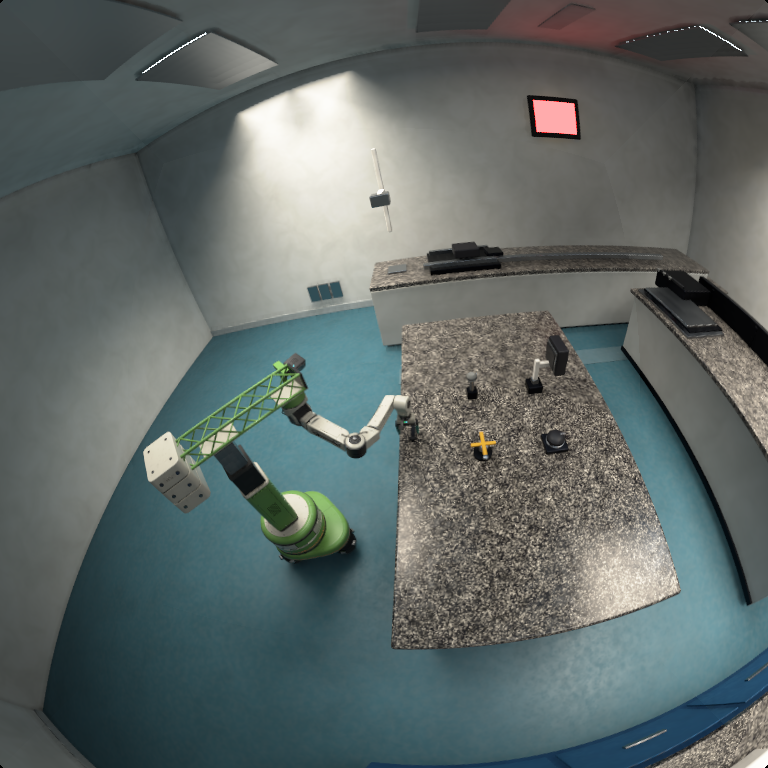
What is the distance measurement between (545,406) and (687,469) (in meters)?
1.705

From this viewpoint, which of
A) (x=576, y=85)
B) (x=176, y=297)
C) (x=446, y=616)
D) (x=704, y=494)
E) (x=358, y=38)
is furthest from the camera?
(x=176, y=297)

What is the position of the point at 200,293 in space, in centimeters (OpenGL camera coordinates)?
(-311.0, 153.4, -478.4)

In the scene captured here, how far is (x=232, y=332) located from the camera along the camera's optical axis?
526.4 cm

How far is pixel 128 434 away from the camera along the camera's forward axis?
328.1cm

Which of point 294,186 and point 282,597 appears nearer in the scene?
point 282,597

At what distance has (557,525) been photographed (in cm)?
123.4

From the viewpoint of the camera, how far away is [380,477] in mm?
2558

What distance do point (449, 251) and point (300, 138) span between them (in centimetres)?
243.5

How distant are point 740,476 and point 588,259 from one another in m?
2.848

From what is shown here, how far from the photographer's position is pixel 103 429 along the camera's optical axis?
9.462 ft

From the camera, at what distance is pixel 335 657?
152.4 centimetres

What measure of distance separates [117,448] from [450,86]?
6.026m

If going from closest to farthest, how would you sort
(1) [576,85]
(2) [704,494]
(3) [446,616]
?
(3) [446,616]
(2) [704,494]
(1) [576,85]

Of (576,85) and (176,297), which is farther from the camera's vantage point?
(176,297)

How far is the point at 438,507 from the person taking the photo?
57.21 inches

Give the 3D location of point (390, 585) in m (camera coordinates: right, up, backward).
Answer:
(0.043, -1.328, -1.869)

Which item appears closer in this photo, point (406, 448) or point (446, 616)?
point (446, 616)

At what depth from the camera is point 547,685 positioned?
112.9 centimetres

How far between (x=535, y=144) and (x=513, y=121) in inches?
16.38

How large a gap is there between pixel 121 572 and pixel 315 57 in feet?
18.918

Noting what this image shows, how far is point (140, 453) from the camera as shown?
3311 millimetres

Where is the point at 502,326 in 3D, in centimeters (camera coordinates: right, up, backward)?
(94.7, 45.9, -246.3)
